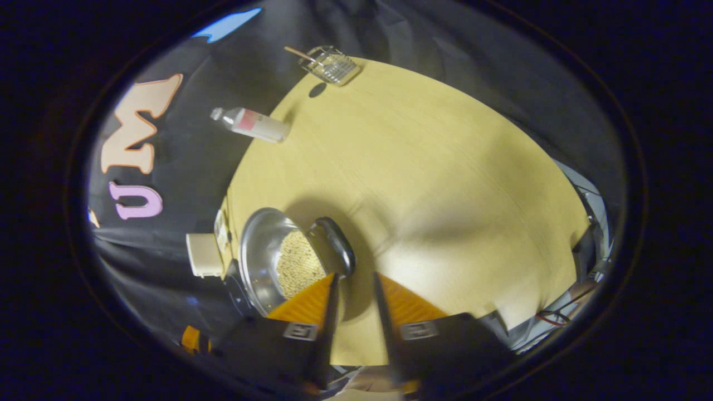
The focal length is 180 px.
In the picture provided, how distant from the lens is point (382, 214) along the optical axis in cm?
22.9

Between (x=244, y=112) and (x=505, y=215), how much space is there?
0.464m

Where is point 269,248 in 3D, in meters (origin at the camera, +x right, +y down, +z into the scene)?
(-0.175, 0.098, 0.316)

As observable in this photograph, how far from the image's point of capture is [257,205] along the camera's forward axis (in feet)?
1.322

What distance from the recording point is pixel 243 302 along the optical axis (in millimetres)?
363

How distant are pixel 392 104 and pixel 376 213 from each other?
0.190 meters

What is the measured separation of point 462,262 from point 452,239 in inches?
1.31

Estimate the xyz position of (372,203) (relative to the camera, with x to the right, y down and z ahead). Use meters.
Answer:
(0.020, -0.002, 0.238)

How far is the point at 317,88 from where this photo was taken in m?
0.335

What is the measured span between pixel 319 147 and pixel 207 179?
485 mm

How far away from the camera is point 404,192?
0.216 m

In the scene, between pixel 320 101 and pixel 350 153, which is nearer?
pixel 350 153

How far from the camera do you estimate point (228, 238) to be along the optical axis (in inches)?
19.88

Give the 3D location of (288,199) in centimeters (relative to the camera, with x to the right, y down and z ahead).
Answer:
(-13.4, -1.3, 33.2)

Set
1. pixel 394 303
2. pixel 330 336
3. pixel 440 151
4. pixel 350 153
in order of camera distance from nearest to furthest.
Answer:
pixel 330 336 < pixel 394 303 < pixel 440 151 < pixel 350 153

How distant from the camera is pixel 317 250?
6.86 inches

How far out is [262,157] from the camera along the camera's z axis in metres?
0.418

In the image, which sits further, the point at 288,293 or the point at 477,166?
the point at 288,293

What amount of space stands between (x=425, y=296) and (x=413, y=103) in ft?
0.985

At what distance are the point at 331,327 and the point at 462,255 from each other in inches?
6.62

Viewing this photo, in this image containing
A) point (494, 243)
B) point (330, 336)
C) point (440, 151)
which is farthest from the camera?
point (440, 151)

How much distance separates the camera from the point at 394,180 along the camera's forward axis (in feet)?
0.736

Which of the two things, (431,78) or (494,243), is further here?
(431,78)
